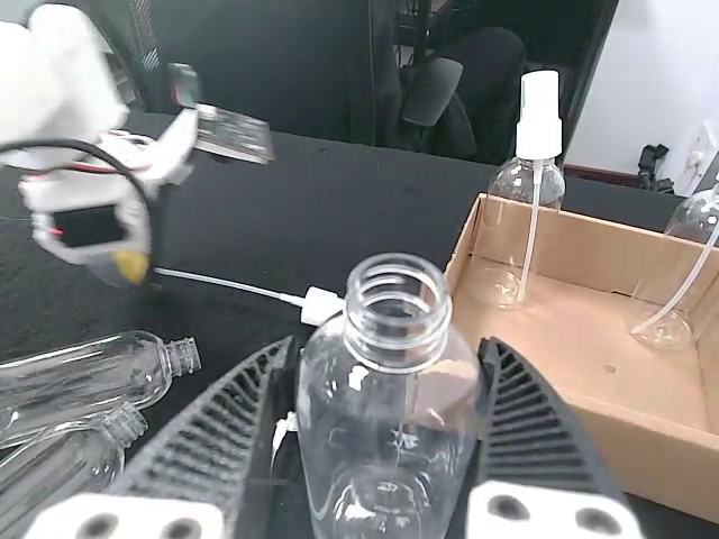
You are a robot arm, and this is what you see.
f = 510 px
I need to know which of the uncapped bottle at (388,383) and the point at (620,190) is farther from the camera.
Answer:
the point at (620,190)
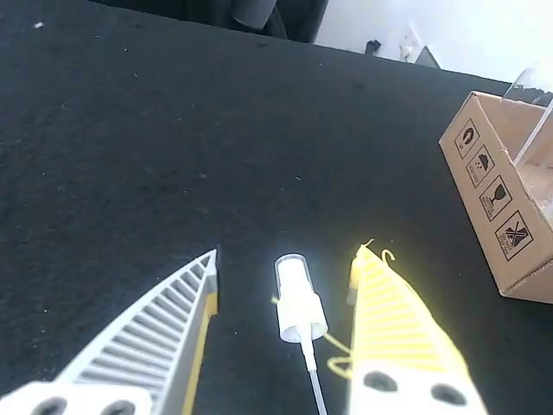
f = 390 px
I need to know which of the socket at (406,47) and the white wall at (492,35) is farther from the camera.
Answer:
the socket
